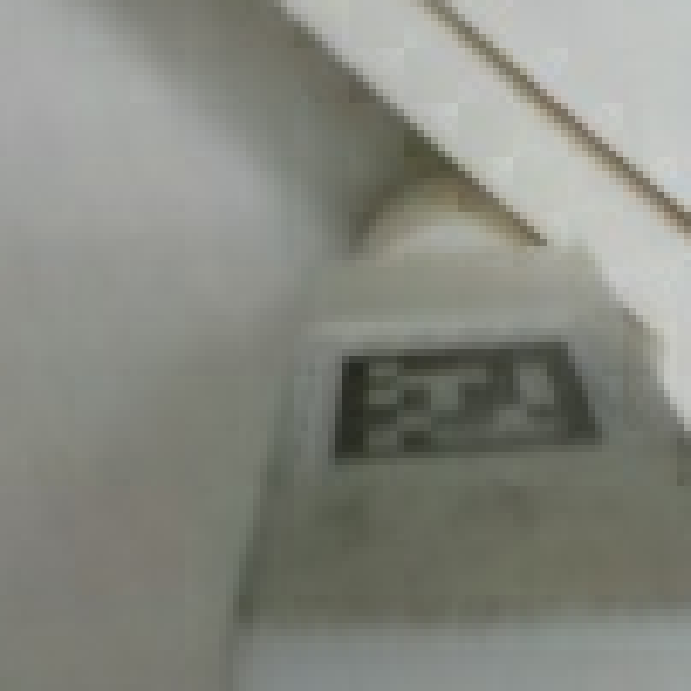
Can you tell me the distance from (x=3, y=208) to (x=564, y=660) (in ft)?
0.385

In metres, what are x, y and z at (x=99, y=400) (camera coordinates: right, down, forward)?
(-0.035, 0.005, 0.157)

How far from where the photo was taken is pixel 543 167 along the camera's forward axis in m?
0.120

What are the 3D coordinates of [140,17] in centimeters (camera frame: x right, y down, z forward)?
(-2.7, -2.5, 15.0)

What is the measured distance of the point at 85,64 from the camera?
0.151m

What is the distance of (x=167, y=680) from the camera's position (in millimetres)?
160

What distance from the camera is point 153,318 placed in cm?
15.4

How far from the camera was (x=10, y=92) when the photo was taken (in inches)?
6.04

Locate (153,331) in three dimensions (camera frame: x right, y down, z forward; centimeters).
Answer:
(-2.7, -0.1, 15.5)

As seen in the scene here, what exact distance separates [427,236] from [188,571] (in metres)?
0.050

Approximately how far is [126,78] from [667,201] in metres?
0.074

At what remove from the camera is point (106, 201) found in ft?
0.503

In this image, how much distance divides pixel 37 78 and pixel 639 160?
0.082m

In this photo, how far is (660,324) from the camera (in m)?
0.120

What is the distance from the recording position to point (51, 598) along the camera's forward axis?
0.162 meters

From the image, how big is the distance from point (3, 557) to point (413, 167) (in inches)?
2.71

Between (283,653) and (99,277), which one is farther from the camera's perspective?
(99,277)

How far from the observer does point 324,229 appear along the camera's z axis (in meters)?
0.149
